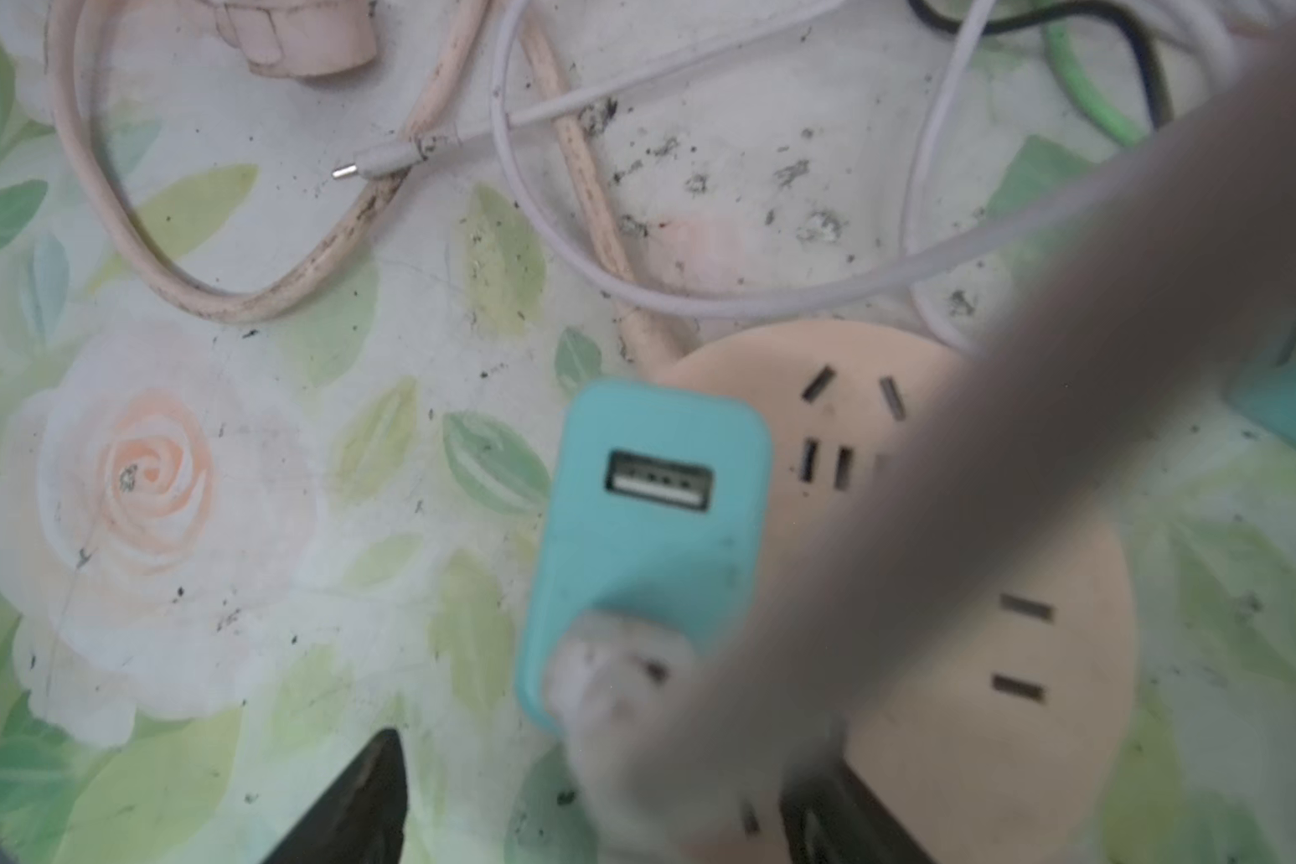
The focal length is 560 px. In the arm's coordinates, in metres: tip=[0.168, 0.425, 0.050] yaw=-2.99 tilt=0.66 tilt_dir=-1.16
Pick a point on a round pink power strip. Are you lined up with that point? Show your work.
Round pink power strip: pixel (1084, 649)
Where the gripper would land if lowered straight down: (621, 694)
Offset right in the picture ≈ 0.084 m
Offset up in the picture ≈ 0.018 m
Picture right, in the arm's axes = (cos(yaw), sin(yaw)) = (cos(-2.99), sin(-2.99)) = (-0.989, -0.151)
Picture up, in the arm's axes = (-sin(yaw), cos(yaw)) = (0.151, -0.989)
Move = offset right · picture right + offset up · picture up = 0.084 · (-0.989, -0.151) + 0.018 · (0.151, -0.989) = (-0.080, -0.030) m
Goal = tip + move = (0.168, 0.425) + (-0.080, -0.030) = (0.088, 0.395) m
Length of the move = √((-0.080)² + (-0.030)²) = 0.085 m
Lined up (within 0.02 m)? 0.085 ≥ 0.02, so no
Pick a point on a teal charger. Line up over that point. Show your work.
Teal charger: pixel (659, 549)
Where the gripper would land if lowered straight down: (621, 694)
Offset right in the picture ≈ 0.015 m
Offset up in the picture ≈ 0.033 m
Picture right, in the arm's axes = (cos(yaw), sin(yaw)) = (cos(-2.99), sin(-2.99)) = (-0.989, -0.151)
Picture up, in the arm's axes = (-sin(yaw), cos(yaw)) = (0.151, -0.989)
Move = offset right · picture right + offset up · picture up = 0.015 · (-0.989, -0.151) + 0.033 · (0.151, -0.989) = (-0.010, -0.035) m
Goal = tip + move = (0.168, 0.425) + (-0.010, -0.035) = (0.158, 0.390) m
Length of the move = √((-0.010)² + (-0.035)²) = 0.036 m
Lined up before moving (within 0.02 m)? 0.036 ≥ 0.02, so no
